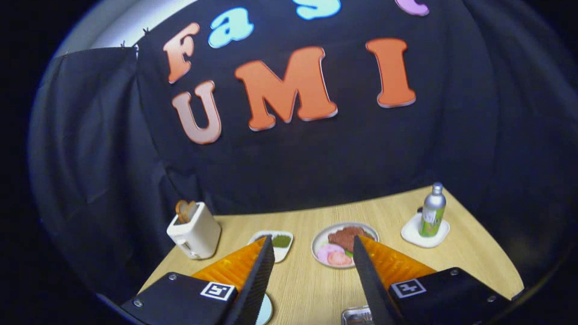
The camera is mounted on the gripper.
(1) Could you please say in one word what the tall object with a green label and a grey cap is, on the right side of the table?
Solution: Bottle
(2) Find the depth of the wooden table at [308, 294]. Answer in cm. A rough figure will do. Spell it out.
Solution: forty centimetres
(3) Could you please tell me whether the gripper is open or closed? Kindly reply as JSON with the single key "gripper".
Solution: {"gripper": "open"}
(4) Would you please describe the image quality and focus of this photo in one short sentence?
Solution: The photo is somewhat soft and low in resolution, with wide-angle distortion and dark corners.
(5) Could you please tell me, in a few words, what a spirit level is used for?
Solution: Checking whether a surface is level
